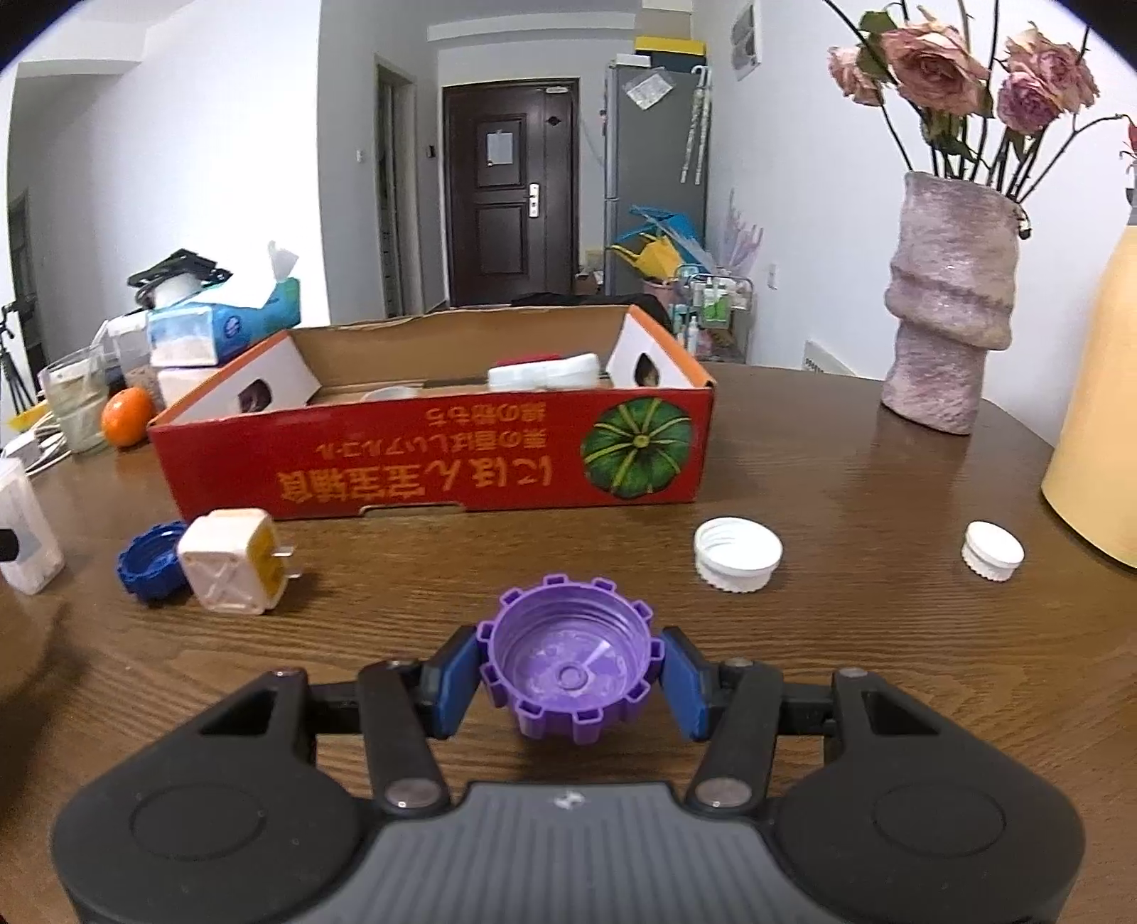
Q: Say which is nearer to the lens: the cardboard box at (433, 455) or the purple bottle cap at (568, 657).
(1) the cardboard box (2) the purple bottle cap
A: (2) the purple bottle cap
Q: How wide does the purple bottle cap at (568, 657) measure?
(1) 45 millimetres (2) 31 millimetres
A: (1) 45 millimetres
